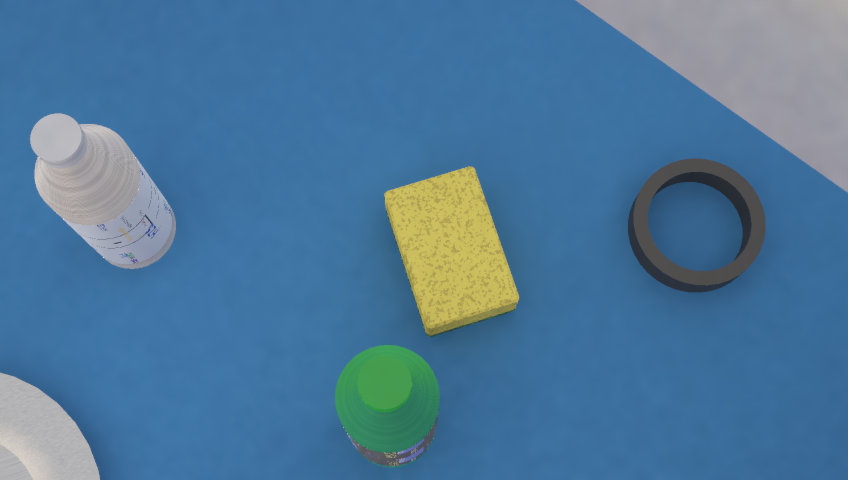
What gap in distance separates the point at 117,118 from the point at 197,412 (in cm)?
23.7

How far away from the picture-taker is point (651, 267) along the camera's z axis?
846mm

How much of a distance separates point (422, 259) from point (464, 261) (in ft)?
0.098

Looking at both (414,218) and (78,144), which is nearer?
(78,144)

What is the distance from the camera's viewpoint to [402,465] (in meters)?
0.817

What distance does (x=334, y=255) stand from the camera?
0.864 meters

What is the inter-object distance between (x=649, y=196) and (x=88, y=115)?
0.432 metres

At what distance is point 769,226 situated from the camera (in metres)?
0.871

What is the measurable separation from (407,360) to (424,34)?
0.326 meters

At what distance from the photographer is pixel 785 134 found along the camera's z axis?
1184mm

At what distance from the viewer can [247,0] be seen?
3.015ft

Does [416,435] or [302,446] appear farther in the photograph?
[302,446]

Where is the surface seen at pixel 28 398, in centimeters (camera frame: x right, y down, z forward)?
(-28.1, 11.2, 82.1)

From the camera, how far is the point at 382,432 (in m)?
0.674

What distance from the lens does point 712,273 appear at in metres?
0.837

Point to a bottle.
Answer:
[388,404]

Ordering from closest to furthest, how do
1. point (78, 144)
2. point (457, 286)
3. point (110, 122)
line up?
1. point (78, 144)
2. point (457, 286)
3. point (110, 122)

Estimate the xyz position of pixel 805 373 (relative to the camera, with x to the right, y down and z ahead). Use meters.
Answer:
(0.278, 0.097, 0.842)
